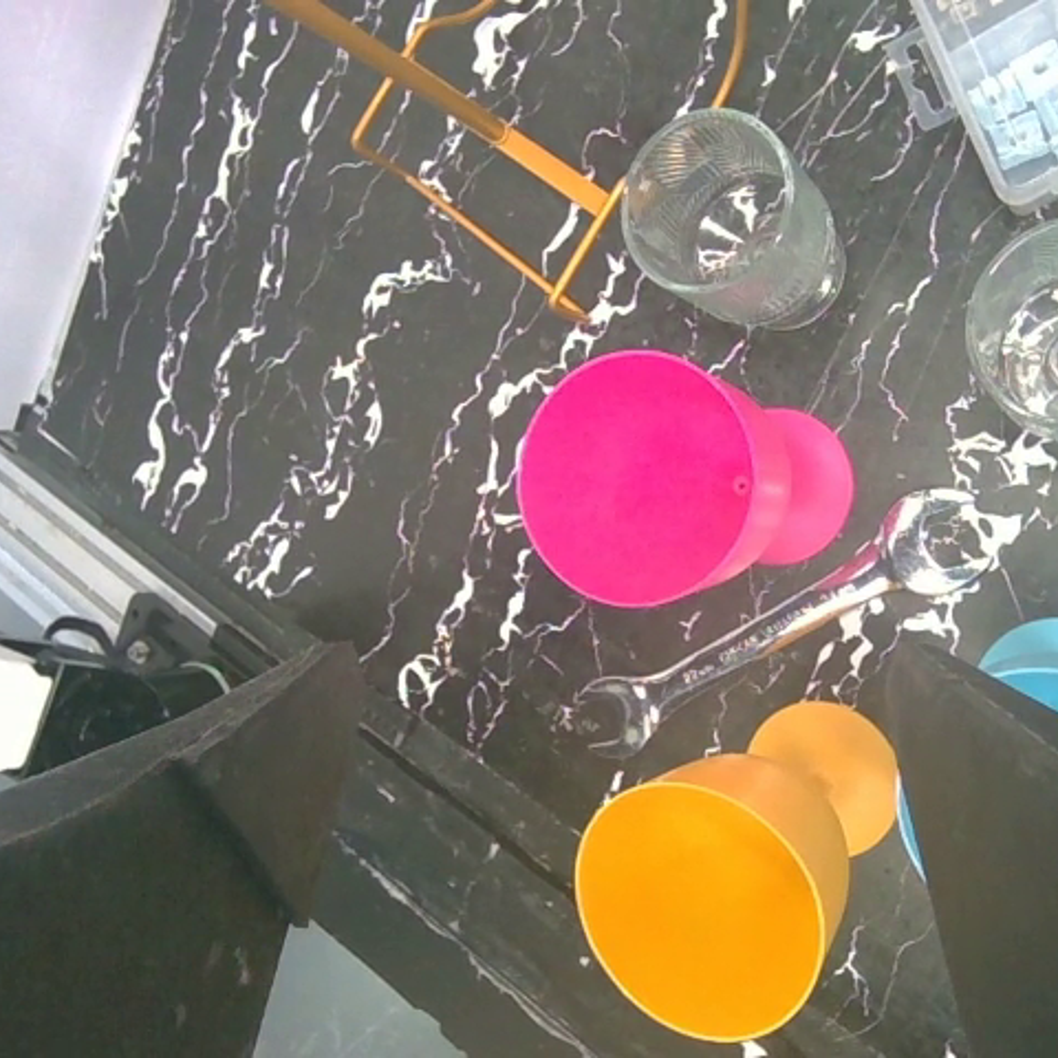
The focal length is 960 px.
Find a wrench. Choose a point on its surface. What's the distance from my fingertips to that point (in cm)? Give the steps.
Where the fingertips would meet: at (622, 661), depth ≈ 14.9 cm
Wrench: at (622, 706), depth ≈ 49.3 cm
Forward = object depth − fingertip depth = 49.3 − 14.9 = 34.4 cm
Right of the fingertips ≈ -0.4 cm
Down from the fingertips ≈ 6.7 cm
Total distance = √(forward² + right² + down²) = √(34.4² + (-0.4)² + 6.7²) = 35.0 cm
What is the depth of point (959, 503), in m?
0.421
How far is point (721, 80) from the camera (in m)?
0.463
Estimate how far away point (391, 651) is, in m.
0.557
